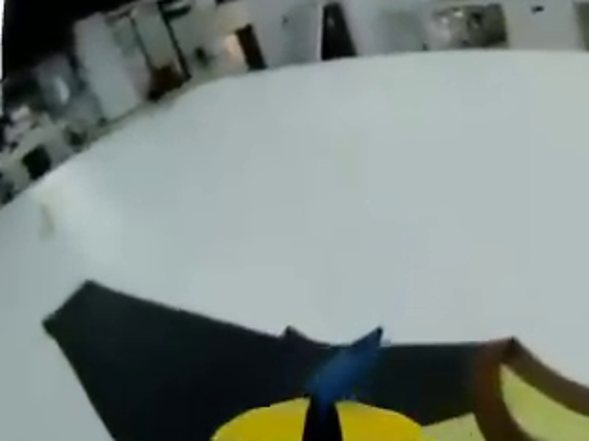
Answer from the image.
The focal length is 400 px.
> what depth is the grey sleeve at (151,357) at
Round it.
The camera is 0.30 metres from the grey sleeve at (151,357).
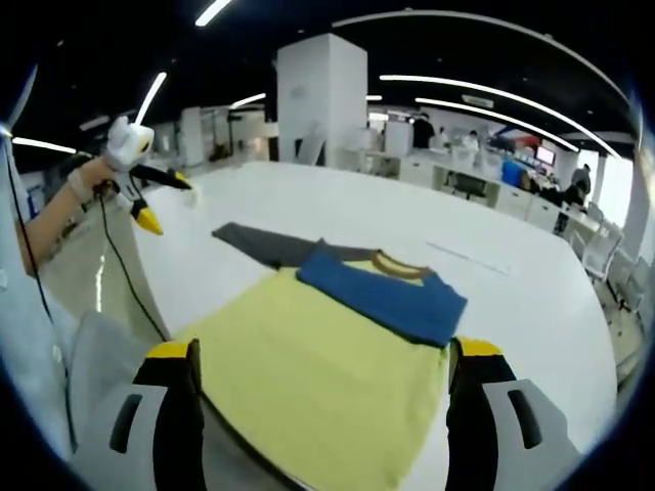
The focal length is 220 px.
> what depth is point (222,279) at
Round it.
The camera is 0.41 metres from point (222,279).
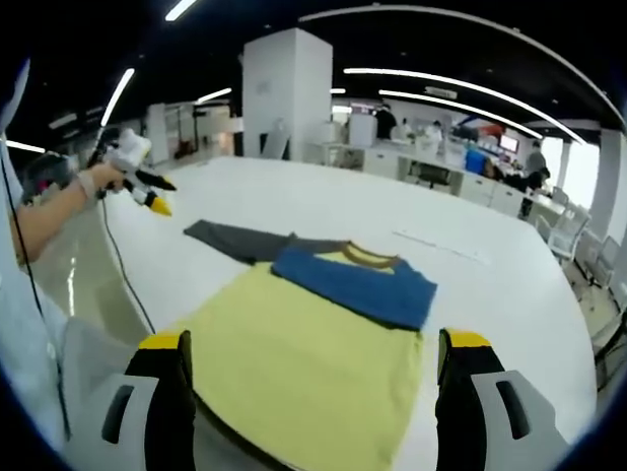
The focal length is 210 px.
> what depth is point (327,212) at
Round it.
The camera is 0.68 metres from point (327,212).
